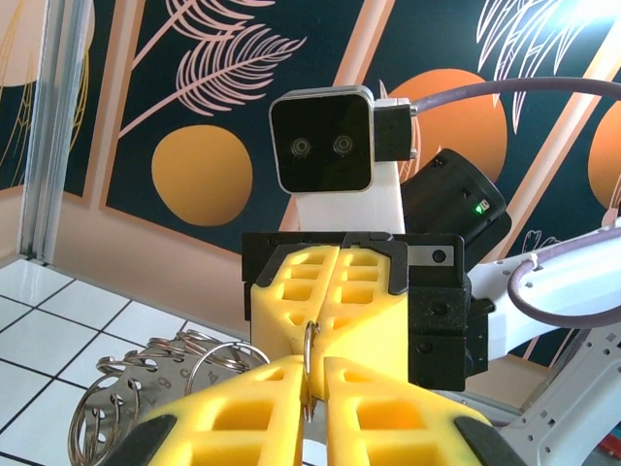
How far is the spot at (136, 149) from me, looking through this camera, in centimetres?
65.2 centimetres
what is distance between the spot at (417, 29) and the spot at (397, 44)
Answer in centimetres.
3.5 centimetres
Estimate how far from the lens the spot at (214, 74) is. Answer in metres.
0.604 metres
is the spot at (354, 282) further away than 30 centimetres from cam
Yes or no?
no
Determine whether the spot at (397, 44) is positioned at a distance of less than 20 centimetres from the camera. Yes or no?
no
